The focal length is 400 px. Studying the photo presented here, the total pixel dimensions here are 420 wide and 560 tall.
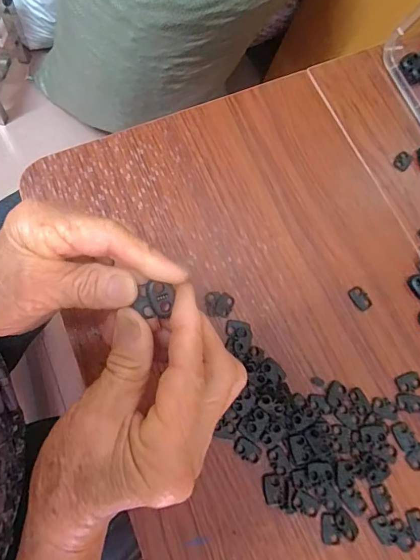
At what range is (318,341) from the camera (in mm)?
339

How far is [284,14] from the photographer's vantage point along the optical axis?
77.4 centimetres

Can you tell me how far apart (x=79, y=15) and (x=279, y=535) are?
0.65 m

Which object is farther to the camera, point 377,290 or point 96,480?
point 377,290

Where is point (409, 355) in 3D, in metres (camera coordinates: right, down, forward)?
(0.145, 0.050, 0.350)

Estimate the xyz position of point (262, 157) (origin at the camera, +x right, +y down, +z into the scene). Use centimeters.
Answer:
(4.3, -11.4, 35.8)

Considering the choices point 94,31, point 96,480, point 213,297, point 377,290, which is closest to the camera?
point 96,480

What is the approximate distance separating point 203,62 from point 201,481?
53.2 cm

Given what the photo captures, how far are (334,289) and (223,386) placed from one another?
0.17 m

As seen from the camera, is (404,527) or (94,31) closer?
(404,527)

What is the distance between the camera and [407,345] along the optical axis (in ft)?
1.15

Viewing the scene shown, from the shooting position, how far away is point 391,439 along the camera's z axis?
0.34m

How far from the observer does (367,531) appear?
1.057 ft

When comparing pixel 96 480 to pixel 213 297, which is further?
pixel 213 297

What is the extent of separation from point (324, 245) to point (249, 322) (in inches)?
3.73

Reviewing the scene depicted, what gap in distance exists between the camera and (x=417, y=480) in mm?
336

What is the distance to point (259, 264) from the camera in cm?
34.3

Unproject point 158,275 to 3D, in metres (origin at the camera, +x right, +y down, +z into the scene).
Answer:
(-0.028, -0.004, 0.207)

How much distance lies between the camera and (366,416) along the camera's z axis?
333 millimetres

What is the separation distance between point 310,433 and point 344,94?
11.62 inches

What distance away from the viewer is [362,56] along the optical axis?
0.39 metres

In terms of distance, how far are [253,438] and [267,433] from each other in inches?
0.40

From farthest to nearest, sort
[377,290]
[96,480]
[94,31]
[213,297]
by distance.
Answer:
1. [94,31]
2. [377,290]
3. [213,297]
4. [96,480]
